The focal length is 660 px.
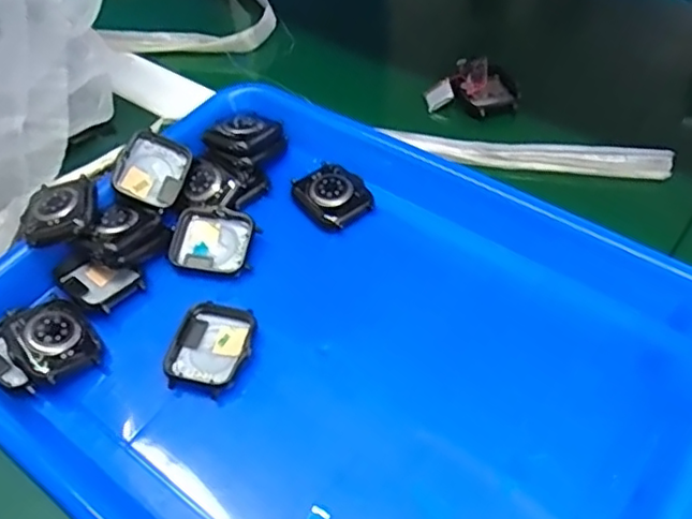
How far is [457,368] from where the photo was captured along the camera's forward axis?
1.049ft

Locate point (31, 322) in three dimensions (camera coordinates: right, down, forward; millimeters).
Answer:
(-155, 31, 325)

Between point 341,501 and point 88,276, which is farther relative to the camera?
point 88,276

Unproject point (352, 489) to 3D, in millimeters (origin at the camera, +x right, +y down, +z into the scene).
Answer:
(3, 99, 284)

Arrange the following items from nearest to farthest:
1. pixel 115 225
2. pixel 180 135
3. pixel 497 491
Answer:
pixel 497 491
pixel 115 225
pixel 180 135

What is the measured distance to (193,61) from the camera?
51.1 centimetres

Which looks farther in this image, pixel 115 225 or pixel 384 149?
pixel 384 149

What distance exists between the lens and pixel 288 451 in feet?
0.969

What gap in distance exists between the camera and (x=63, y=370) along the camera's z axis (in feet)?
1.039

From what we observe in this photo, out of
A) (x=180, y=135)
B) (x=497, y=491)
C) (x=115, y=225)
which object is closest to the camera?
(x=497, y=491)

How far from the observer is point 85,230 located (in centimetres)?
34.6

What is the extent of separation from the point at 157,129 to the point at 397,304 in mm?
191

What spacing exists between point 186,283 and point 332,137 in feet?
0.441

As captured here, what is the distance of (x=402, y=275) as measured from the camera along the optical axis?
35.7 cm

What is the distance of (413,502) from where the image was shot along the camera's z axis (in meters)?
0.280

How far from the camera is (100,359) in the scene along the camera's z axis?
0.328m

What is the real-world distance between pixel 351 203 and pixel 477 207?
7.2cm

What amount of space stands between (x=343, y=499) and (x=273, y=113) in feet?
0.815

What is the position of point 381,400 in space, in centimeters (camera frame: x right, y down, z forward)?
(1.7, 6.6, 31.1)

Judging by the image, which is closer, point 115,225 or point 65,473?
point 65,473

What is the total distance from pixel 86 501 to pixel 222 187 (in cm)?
17.6

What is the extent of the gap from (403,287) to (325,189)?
2.91 inches

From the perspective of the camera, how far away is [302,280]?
0.357 meters
